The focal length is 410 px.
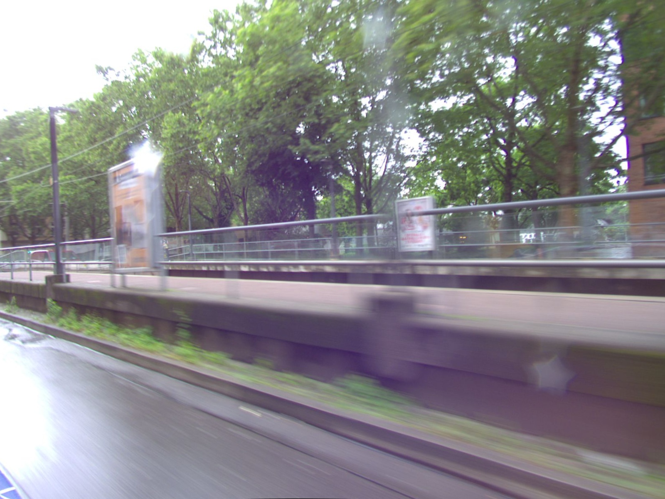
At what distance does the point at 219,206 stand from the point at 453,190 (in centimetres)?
2308

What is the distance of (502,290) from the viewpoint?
39.7 ft

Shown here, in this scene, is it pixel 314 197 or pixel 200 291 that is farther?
pixel 314 197

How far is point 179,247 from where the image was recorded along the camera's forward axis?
5973 millimetres

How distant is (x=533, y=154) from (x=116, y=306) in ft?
117

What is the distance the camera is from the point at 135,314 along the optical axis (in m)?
6.37

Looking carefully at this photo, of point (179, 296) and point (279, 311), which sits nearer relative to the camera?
point (279, 311)

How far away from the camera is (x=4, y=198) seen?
49.2m

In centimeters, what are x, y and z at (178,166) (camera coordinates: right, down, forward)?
(-967, -504, 2537)

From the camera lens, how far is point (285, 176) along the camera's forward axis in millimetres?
23103

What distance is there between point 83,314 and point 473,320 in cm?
721

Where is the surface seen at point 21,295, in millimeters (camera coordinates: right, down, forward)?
(-8119, 1180, 10249)

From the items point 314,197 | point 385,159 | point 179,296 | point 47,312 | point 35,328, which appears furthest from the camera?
point 314,197

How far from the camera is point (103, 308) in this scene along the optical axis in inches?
280

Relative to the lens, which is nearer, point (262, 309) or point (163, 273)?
point (262, 309)

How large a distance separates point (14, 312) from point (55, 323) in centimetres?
303

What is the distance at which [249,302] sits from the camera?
19.9ft

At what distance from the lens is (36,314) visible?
9681 mm

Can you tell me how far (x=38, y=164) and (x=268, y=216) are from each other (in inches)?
1001

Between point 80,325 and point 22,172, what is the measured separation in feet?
188

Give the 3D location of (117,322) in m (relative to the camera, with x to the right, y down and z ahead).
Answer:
(-3.69, 1.22, 6.85)

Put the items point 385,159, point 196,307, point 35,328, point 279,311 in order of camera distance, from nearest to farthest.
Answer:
1. point 385,159
2. point 279,311
3. point 196,307
4. point 35,328

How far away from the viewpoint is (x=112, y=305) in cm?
698
